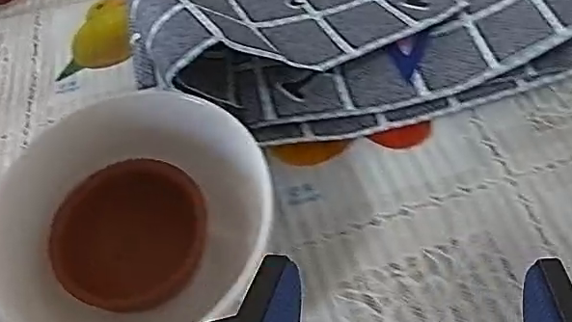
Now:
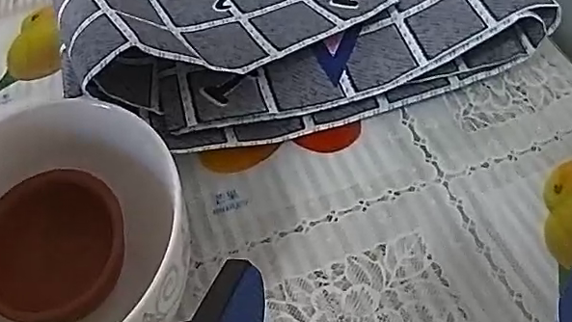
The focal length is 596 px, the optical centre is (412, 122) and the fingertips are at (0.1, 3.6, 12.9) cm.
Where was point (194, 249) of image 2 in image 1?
[269, 239]
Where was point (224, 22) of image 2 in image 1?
[299, 19]
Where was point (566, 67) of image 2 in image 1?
out of view
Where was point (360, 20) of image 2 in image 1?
[432, 22]
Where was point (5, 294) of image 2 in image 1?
[82, 280]
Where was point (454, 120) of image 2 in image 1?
[521, 121]
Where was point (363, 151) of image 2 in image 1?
[434, 149]
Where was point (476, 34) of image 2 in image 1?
[544, 39]
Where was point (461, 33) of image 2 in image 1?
[530, 37]
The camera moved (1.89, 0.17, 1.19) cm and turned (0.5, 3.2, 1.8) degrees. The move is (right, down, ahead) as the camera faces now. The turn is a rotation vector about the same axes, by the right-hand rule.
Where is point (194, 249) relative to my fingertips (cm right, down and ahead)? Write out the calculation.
Same point in image 1: (269, 239)
Lens distortion: too large to triangulate
Depth ≈ 24.6 cm
Right of the camera ≈ -9.6 cm
Down from the camera ≈ 5.6 cm
Offset = (right, down, depth) - fingertips = (-9.6, 5.6, 24.6) - (0.1, 3.6, 12.9) = (-9.7, 2.0, 11.7) cm
Would the fingertips close on that exact spot? no
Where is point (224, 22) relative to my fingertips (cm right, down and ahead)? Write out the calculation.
Same point in image 1: (299, 19)
Lens distortion: too large to triangulate
Depth ≈ 30.0 cm
Right of the camera ≈ -9.9 cm
Down from the camera ≈ -5.3 cm
Offset = (right, down, depth) - fingertips = (-9.9, -5.3, 30.0) - (0.1, 3.6, 12.9) = (-10.0, -8.9, 17.1) cm
Would the fingertips close on that exact spot? no
